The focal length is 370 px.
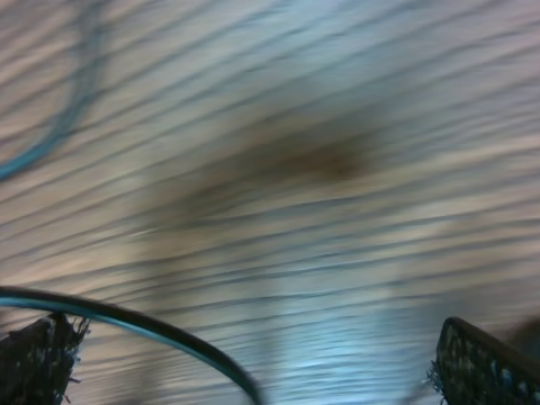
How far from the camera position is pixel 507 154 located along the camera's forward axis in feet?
0.420

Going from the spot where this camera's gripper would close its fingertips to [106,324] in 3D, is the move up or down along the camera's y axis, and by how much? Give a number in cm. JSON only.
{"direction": "down", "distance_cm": 1.9}

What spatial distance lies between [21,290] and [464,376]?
170mm

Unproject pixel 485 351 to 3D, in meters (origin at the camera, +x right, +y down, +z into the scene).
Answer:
(0.044, 0.031, 0.076)

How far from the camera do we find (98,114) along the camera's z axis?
137 mm

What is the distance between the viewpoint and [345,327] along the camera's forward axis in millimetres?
147

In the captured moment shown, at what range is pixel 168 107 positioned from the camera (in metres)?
0.134

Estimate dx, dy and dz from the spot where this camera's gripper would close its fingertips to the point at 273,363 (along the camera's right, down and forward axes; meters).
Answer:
(0.004, 0.034, 0.059)

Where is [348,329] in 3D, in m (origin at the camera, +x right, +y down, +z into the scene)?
(0.031, 0.051, 0.148)

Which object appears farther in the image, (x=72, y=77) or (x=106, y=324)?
(x=106, y=324)

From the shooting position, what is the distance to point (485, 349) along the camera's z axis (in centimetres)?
7.6

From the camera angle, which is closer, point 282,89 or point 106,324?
point 282,89

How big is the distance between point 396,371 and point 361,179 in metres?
0.081

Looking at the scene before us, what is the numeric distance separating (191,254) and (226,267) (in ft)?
0.049

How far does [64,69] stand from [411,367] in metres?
0.179

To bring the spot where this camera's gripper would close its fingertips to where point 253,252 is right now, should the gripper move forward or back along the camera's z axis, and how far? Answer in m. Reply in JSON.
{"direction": "forward", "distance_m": 0.049}

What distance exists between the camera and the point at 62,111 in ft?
0.452

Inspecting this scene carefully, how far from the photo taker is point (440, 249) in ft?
0.451

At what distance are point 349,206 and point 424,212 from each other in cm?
2.7

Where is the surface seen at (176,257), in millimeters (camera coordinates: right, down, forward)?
(-38, 22, 147)

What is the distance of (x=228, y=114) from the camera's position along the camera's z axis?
0.133m

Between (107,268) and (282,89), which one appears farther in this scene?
(107,268)

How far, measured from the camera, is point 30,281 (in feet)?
0.510

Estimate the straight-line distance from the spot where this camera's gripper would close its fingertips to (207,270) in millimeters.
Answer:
57

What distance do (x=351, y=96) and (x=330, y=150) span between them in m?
0.020
